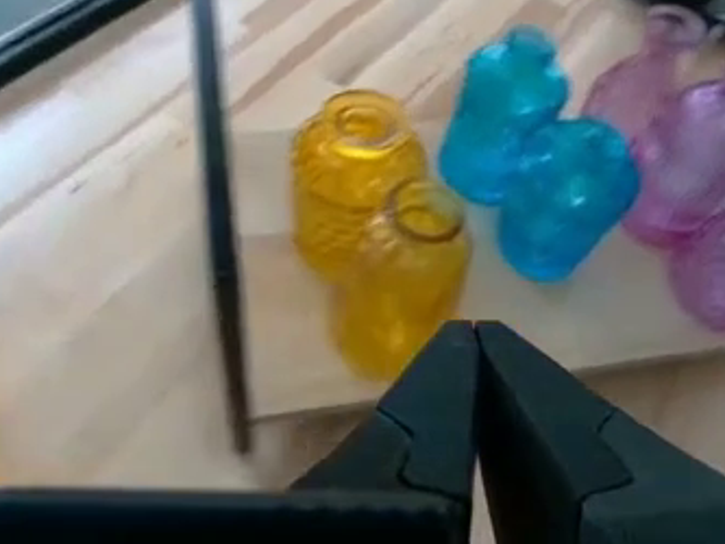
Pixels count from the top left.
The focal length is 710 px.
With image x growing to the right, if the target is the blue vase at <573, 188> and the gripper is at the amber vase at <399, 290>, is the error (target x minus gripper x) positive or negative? positive
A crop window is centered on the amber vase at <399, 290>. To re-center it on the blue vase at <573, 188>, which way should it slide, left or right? right
